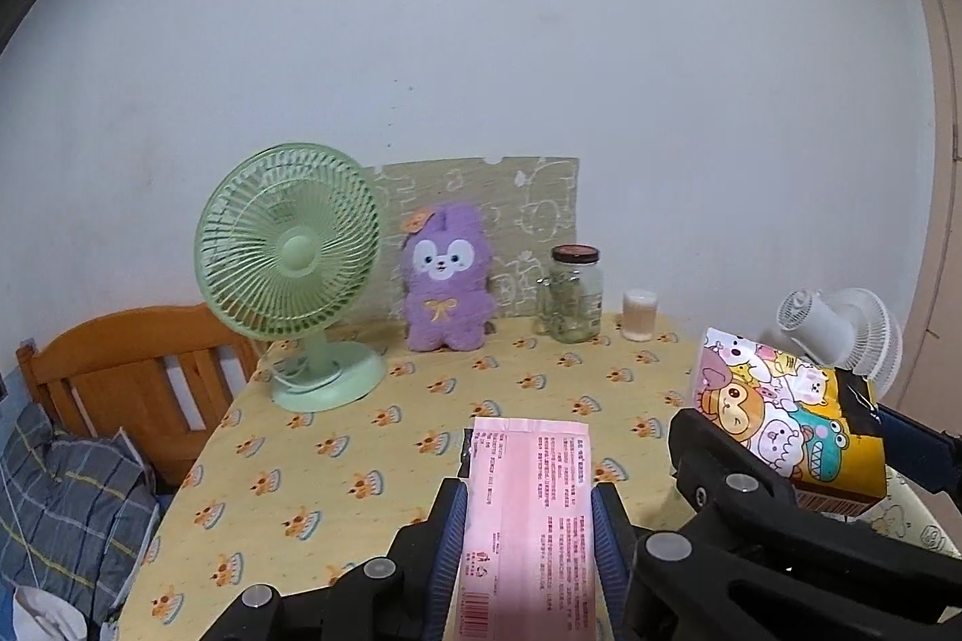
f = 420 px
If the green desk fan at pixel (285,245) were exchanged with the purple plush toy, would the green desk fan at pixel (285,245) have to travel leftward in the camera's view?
no
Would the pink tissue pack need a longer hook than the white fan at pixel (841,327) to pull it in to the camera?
no
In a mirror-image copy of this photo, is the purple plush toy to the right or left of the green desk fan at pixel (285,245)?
left
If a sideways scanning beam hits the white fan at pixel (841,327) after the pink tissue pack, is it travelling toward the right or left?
right
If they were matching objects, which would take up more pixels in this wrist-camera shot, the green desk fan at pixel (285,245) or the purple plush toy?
the green desk fan
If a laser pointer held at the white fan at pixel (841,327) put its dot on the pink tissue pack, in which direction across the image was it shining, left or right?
left
